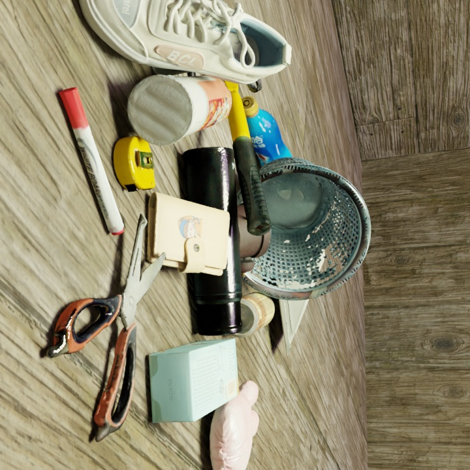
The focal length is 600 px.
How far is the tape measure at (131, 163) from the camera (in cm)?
63.4
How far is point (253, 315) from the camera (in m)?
0.901
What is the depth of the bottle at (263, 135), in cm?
111.5
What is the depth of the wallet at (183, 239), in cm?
70.9
